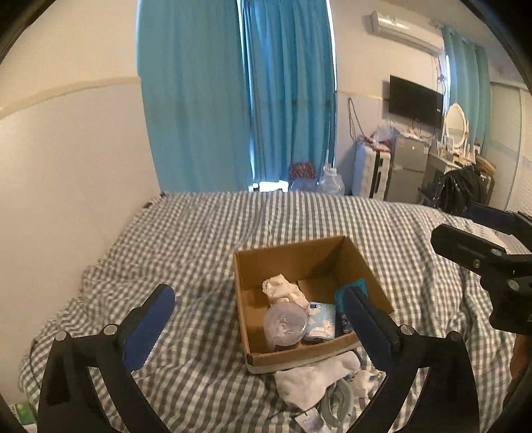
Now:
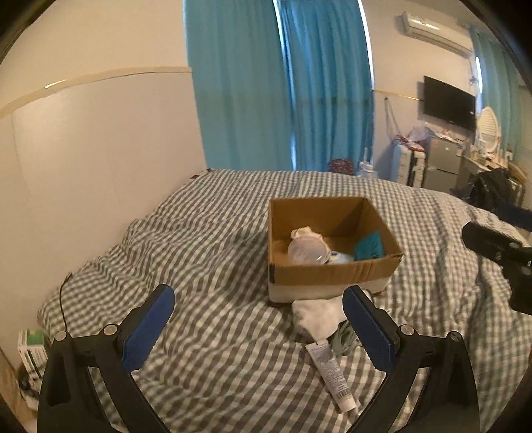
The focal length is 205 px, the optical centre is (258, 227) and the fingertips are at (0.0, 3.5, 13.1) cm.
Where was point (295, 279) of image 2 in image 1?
[275, 360]
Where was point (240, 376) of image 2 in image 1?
out of view
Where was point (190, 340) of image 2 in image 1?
[174, 420]
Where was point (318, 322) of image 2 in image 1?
[305, 395]
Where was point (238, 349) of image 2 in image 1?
[227, 429]
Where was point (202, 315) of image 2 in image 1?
[179, 394]
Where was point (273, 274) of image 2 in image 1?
[251, 362]
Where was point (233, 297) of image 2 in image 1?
[208, 368]
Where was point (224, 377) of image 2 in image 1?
out of view
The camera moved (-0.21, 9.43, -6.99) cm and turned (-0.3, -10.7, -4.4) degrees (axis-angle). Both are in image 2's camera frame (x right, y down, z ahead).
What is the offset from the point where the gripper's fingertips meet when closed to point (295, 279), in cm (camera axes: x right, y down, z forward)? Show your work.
Same point in image 1: (275, 360)
Lens distortion: too large to triangulate
Depth by eye ≈ 27.9 cm
Right of the camera ≈ 5.2 cm
Down from the camera ≈ 7.3 cm
Offset = (right, down, depth) − fingertips = (5.2, 7.3, 27.9) − (0.0, 3.5, 13.1) = (5.2, 3.8, 14.8) cm
If I closed now, would that point be between the fingertips? no
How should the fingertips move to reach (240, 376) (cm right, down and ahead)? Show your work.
Same point in image 1: out of view, so can't triangulate
Depth by eye ≈ 21.1 cm
Right of the camera ≈ -2.2 cm
Down from the camera ≈ 18.9 cm
Offset = (right, down, depth) − fingertips = (-2.2, 18.9, 21.1) − (0.0, 3.5, 13.1) = (-2.2, 15.4, 8.0) cm
If I closed now, would that point be between the fingertips? no
